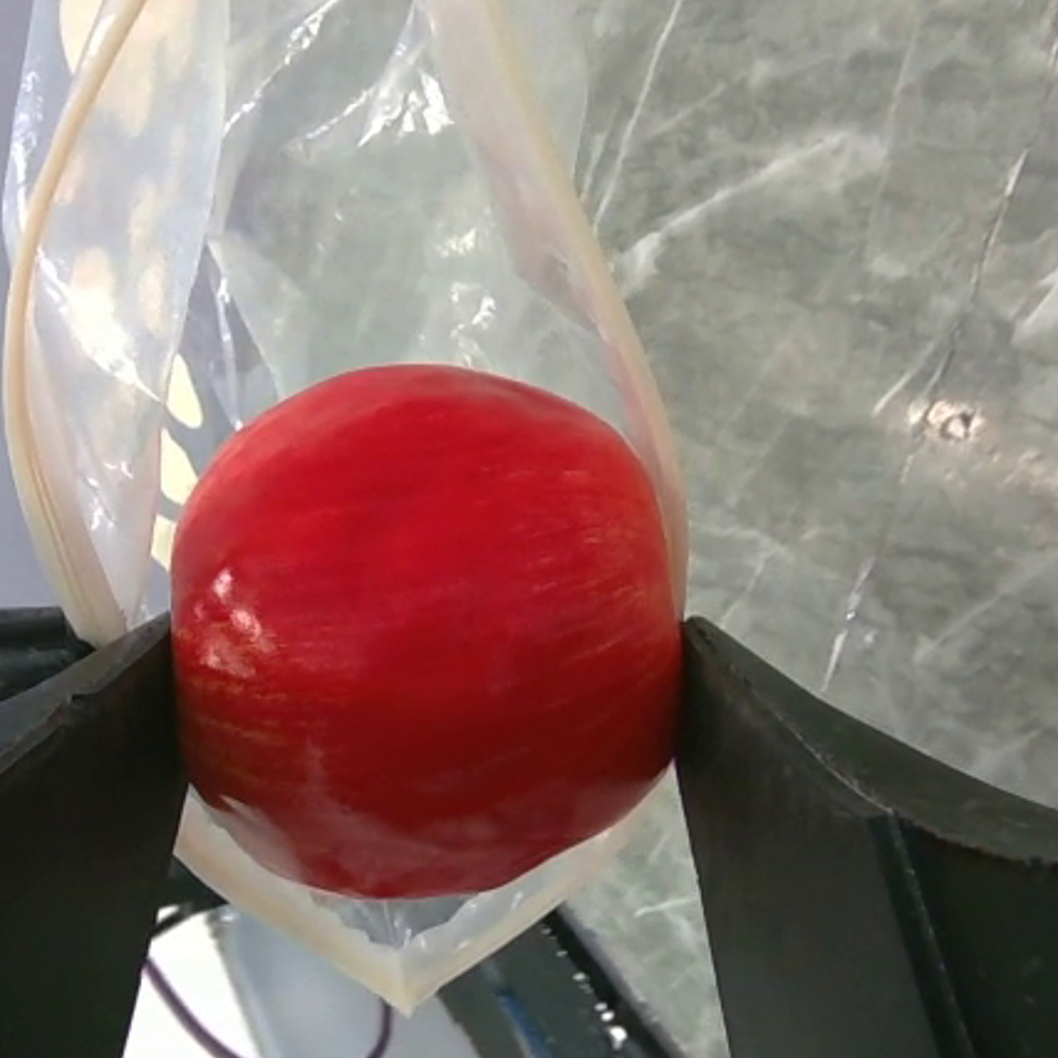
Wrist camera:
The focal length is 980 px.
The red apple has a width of 6.5cm.
